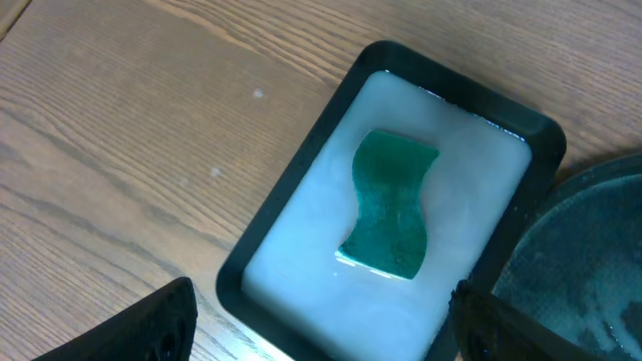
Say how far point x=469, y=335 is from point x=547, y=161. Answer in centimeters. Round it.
25 cm

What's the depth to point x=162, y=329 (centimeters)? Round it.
8 cm

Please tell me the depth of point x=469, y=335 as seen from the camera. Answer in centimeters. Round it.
8 cm

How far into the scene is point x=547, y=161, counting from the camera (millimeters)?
271 mm

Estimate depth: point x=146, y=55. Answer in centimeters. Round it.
36 cm

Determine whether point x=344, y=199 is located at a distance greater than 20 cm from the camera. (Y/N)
Y

